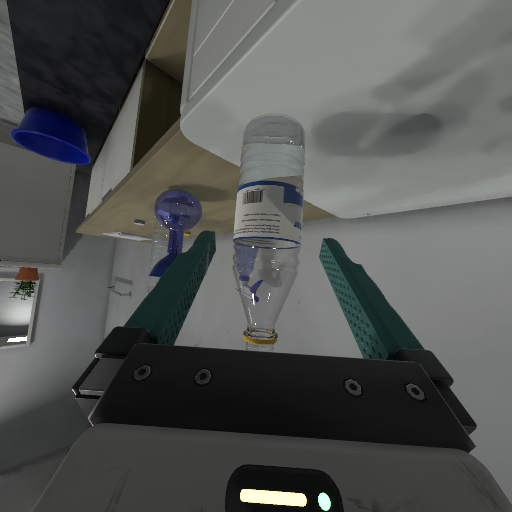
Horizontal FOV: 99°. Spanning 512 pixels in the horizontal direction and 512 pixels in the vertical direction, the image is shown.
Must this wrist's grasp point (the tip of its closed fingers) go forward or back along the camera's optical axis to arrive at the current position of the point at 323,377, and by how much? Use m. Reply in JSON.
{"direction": "back", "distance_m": 0.112}

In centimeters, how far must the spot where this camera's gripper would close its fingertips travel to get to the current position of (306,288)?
42.6

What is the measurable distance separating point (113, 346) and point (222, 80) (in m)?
0.19

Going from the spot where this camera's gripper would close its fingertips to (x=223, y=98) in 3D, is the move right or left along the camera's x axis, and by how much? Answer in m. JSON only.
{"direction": "left", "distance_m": 0.036}

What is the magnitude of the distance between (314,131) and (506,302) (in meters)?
0.38

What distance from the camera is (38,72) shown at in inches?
23.96

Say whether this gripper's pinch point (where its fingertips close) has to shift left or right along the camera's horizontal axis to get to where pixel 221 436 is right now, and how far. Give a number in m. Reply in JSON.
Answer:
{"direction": "left", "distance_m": 0.016}

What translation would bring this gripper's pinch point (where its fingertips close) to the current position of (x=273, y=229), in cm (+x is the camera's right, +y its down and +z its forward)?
(0.5, -1.3, 1.1)

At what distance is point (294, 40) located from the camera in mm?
131

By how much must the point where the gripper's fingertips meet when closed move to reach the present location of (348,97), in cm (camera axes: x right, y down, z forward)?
(6.3, -11.4, 0.1)

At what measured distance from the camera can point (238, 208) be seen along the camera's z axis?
19.7 centimetres

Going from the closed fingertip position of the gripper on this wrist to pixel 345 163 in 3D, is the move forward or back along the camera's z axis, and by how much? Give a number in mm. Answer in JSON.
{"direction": "forward", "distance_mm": 96}

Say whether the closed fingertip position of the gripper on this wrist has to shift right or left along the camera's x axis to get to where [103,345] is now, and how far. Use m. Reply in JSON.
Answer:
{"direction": "left", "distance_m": 0.058}

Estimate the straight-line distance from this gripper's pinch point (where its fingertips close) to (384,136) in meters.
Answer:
0.16

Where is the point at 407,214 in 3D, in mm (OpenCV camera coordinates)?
(294, -81, 422)

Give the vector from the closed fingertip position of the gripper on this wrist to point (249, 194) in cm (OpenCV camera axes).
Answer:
(-1.5, -4.4, 2.0)

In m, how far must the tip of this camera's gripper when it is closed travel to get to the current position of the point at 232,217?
0.45

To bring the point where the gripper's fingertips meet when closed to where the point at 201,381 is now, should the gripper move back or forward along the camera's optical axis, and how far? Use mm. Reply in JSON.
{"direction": "back", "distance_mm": 115}

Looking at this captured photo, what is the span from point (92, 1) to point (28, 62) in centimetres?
31.6

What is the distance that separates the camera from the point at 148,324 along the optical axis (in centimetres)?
8.0
